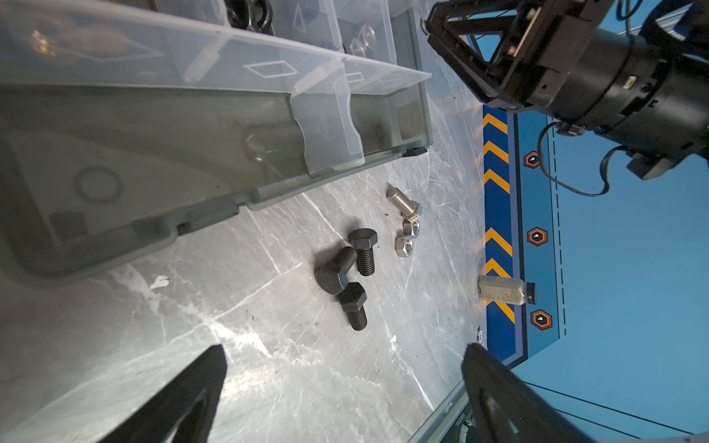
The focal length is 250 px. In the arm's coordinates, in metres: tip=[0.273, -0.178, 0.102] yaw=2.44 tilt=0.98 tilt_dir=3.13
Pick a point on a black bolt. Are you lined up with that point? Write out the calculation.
Black bolt: pixel (363, 237)
Where the gripper would land if lowered vertically: (230, 315)
Gap right in the picture ≈ 0.111 m
Gap up in the picture ≈ 0.045 m
Picture right, in the arm's axes = (cos(yaw), sin(yaw)) = (cos(2.44), sin(2.44)) = (-0.764, 0.645)
Picture up, in the arm's axes = (-sin(yaw), cos(yaw)) = (-0.645, -0.764)
Move = gap right * picture right + gap up * picture up = 0.111 * (-0.764, 0.645) + 0.045 * (-0.645, -0.764) = (-0.114, 0.037) m
New position = tip + move = (0.273, -0.178) + (-0.114, 0.037) = (0.159, -0.141) m
Length of the move = sqrt((-0.114)^2 + 0.037^2) = 0.120 m
Lined up (within 0.02 m)? 0.120 >= 0.02, so no
